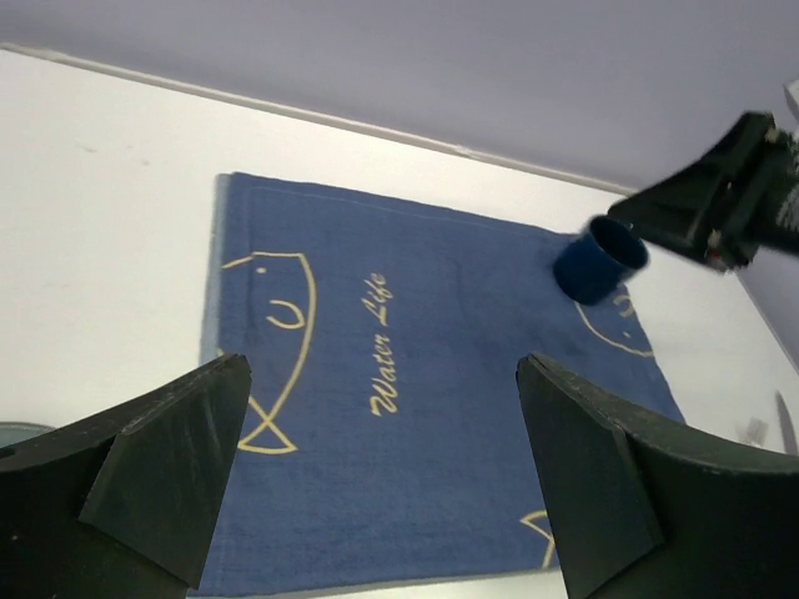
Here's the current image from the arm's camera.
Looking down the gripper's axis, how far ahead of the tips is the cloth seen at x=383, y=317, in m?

0.224 metres

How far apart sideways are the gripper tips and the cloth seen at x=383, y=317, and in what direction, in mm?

13 millimetres to the left

